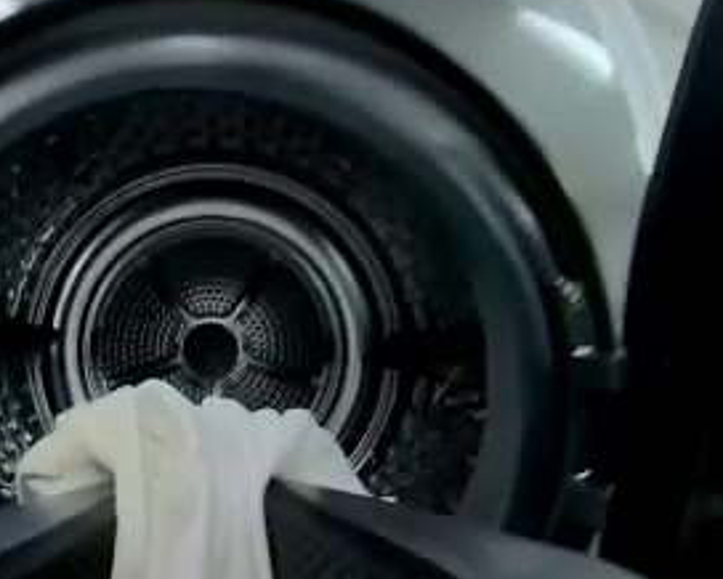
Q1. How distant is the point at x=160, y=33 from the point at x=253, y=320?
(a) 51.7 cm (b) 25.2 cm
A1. (a)

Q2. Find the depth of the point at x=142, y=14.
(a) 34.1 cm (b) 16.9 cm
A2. (b)

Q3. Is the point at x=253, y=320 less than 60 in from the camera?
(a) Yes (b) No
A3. (a)

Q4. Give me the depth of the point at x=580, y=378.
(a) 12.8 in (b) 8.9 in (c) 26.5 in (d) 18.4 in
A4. (b)

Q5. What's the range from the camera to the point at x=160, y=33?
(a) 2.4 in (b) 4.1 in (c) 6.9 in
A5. (c)

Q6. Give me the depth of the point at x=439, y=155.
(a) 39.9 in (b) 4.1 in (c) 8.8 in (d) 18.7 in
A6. (c)

